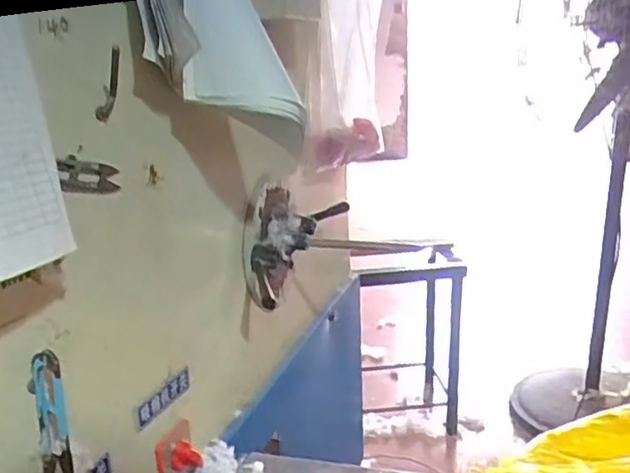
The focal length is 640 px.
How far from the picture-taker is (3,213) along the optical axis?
0.399 meters

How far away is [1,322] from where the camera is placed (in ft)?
1.487

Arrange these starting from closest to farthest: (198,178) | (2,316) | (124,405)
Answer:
(2,316) < (124,405) < (198,178)

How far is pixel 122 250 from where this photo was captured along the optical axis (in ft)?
1.973

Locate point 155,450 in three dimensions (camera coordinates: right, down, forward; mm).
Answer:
(-167, 223, 668)

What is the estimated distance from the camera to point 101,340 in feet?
1.929

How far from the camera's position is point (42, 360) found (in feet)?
1.608

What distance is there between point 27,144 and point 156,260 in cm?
23.9

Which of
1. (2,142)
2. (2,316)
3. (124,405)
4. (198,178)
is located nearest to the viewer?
(2,142)

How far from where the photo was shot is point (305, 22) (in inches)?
29.24

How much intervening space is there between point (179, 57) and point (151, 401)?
0.344m

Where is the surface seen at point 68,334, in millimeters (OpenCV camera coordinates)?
(-202, 80, 526)

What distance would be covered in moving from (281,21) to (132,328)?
0.399 m

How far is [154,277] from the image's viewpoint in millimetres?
652

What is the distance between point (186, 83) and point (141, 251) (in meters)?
0.166

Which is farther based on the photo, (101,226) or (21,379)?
(101,226)

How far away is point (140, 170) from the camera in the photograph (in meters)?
0.606

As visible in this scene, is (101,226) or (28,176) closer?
(28,176)

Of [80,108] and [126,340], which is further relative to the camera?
[126,340]

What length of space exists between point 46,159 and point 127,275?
7.58 inches

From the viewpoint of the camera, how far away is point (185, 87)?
608 millimetres

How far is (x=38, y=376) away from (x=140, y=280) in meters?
0.160

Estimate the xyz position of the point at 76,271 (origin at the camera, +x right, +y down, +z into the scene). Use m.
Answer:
(-0.204, 0.030, 0.546)
